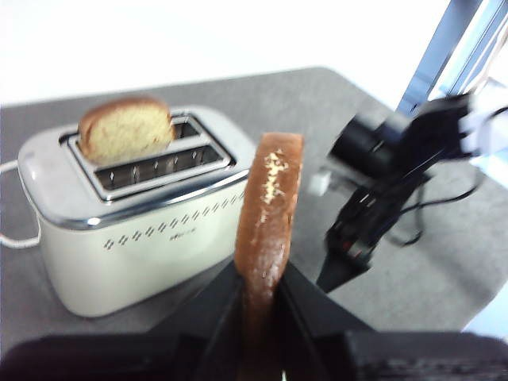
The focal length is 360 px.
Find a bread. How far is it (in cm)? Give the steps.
Position in the image: (128, 128)
Edge pixels: (78, 141), (170, 117)
Apparent span = √((170 - 78)² + (141 - 117)²) = 95 px
Actual span ≈ 10.3 cm
Distance from the camera = focal length × actual span / apparent span = 360 × 10.3 / 95 = 39.0 cm
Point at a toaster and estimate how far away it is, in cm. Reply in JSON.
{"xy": [131, 228], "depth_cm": 35.4}
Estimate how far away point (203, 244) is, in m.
0.457
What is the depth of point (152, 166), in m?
0.414
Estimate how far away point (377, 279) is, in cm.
58.3
